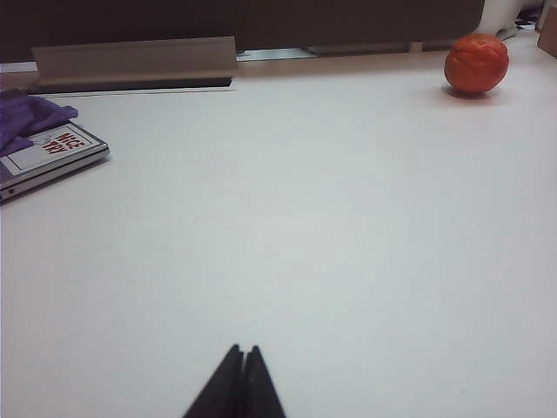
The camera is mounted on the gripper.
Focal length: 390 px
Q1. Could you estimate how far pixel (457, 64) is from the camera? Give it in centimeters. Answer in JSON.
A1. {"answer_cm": 52.2}

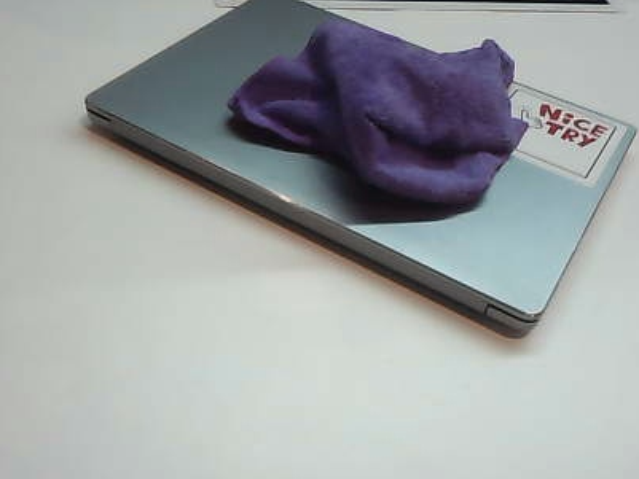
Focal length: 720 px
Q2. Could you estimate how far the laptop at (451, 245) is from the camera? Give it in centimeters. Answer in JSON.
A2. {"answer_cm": 41.9}

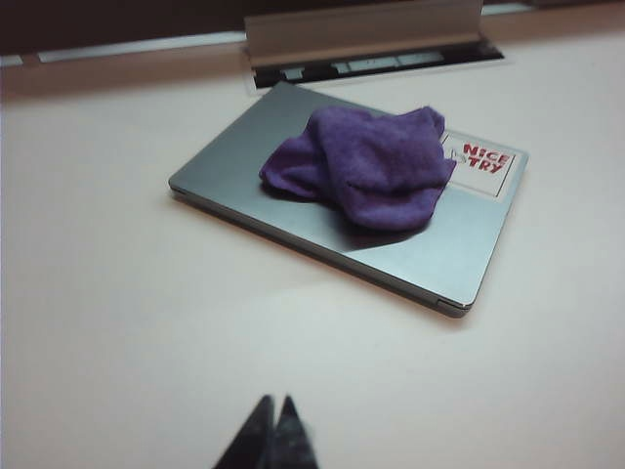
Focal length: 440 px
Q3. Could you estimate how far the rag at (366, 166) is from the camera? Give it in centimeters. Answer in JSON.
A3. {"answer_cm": 39.3}

